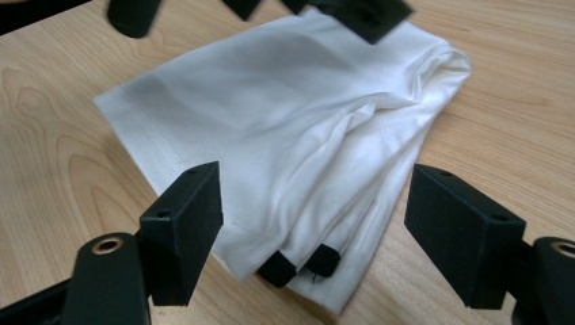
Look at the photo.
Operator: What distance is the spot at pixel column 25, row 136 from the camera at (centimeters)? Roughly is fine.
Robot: Approximately 22 cm.
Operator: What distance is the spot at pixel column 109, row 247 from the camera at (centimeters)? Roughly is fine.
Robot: Approximately 6 cm.
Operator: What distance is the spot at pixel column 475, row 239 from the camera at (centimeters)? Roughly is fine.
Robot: Approximately 7 cm.
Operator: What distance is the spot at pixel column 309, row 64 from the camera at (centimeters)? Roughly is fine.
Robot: Approximately 20 cm.
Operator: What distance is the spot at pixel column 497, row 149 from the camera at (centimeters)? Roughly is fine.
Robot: Approximately 16 cm.
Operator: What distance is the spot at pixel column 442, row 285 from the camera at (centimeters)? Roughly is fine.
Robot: Approximately 12 cm.
